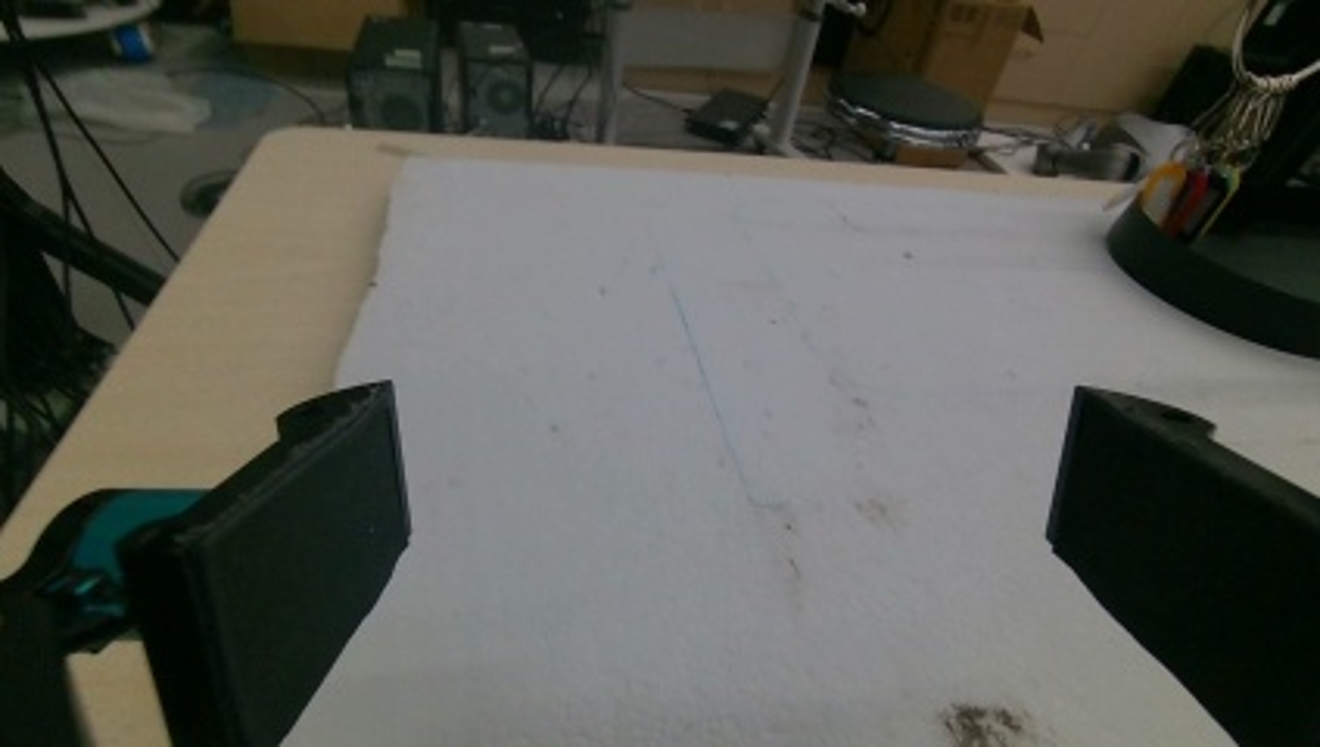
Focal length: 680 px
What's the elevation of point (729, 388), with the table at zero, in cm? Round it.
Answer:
0 cm.
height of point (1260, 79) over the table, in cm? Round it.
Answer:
8 cm.
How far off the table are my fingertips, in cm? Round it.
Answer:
10 cm.
